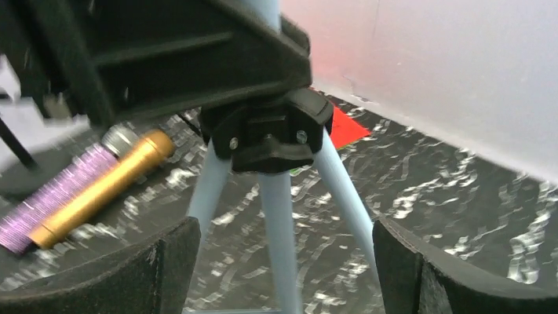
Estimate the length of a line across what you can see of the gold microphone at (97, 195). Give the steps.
Real size ≈ 23.0 cm
Opposite edges: (38, 246), (167, 136)
Size in pixels = √((167 − 38)² + (246 − 136)²) = 170 px
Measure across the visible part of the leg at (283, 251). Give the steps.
Real size ≈ 1.9 cm
Opposite edges: (269, 253), (296, 250)
Size in pixels = √((296 − 269)² + (253 − 250)²) = 27 px
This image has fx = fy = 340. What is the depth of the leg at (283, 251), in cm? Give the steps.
Depth = focal length × real size ÷ size in pixels = 340 × 1.9 ÷ 27 = 23.9 cm
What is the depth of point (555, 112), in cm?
47.5
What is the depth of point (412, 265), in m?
0.099
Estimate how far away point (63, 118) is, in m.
0.118
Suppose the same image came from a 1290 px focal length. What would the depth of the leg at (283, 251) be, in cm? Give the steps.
Depth = focal length × real size ÷ size in pixels = 1290 × 1.9 ÷ 27 = 90.8 cm
